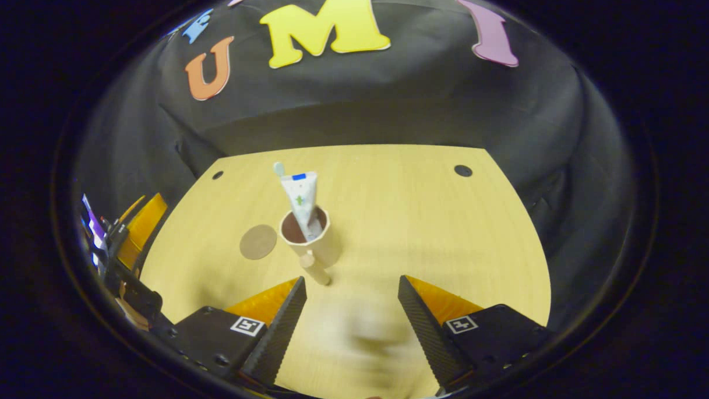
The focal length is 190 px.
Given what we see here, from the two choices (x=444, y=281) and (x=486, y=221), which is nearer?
(x=444, y=281)

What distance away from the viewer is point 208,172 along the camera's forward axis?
2.125 ft

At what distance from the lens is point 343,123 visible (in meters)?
0.533

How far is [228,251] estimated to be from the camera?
0.326 meters

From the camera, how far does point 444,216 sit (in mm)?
350

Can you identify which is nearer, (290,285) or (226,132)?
(290,285)

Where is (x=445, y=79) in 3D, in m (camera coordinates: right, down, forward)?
(0.244, -0.363, 0.353)

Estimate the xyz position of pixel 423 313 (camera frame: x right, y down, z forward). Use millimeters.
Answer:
(41, 77, 87)

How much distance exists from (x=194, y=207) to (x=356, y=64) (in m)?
0.711

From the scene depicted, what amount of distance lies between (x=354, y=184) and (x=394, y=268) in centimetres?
24.8

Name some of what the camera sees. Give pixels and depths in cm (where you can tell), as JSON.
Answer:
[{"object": "coaster", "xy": [258, 242], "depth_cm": 33.9}, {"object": "toothpaste tube", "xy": [303, 203]}, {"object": "tan cup", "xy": [309, 238]}, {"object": "desktop", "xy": [415, 219], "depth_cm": 35.6}]

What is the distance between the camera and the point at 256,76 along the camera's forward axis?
0.408 meters

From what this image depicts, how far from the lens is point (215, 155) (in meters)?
0.703

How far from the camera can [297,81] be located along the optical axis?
0.429 m

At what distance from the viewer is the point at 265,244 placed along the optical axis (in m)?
0.334

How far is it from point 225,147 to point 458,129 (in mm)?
917

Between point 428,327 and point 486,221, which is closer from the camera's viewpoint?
point 428,327

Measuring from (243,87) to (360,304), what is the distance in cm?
75.2
